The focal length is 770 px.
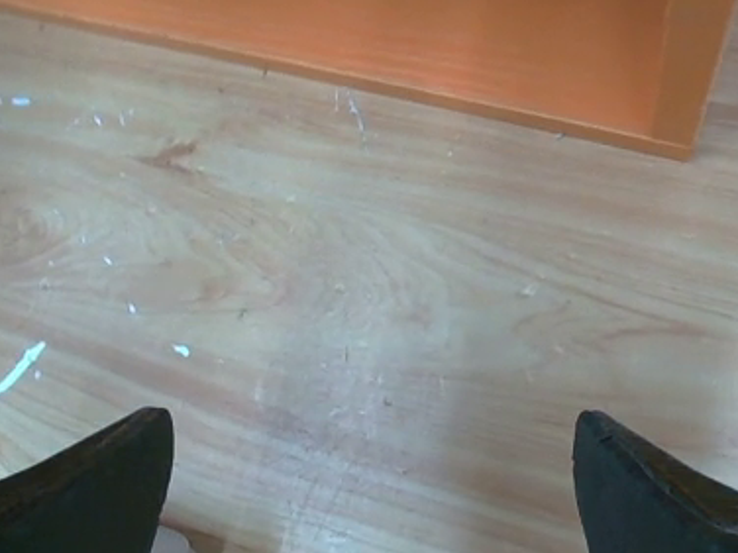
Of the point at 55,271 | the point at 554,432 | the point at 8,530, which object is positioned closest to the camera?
the point at 8,530

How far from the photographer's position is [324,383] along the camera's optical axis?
0.250 meters

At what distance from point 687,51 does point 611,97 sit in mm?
62

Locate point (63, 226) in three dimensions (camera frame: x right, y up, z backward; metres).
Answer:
(-0.114, 0.018, -0.293)

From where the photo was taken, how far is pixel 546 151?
0.793ft

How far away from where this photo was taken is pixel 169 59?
0.959 feet

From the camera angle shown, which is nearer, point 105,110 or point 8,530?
point 8,530

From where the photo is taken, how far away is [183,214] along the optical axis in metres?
0.278

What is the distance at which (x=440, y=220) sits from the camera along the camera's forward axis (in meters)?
0.248

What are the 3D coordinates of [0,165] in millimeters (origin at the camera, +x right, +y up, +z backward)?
(-144, 43, -308)

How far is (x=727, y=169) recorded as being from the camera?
0.733 ft

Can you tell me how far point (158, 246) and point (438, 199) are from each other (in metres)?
0.104

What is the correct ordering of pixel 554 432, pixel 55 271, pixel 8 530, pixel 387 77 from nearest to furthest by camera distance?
pixel 8 530 < pixel 554 432 < pixel 387 77 < pixel 55 271

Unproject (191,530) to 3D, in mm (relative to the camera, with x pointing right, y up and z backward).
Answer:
(-60, -86, -255)

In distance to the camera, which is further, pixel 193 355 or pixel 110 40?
pixel 110 40

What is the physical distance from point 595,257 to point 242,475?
0.135 meters

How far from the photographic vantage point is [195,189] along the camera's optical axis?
0.913ft

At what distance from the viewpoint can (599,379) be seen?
223mm

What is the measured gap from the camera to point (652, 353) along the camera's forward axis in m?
0.220

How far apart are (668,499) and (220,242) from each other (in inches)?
7.95

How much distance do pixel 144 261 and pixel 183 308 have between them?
2.4 centimetres

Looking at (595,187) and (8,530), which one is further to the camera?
(595,187)

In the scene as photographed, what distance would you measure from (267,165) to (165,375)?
0.268 feet
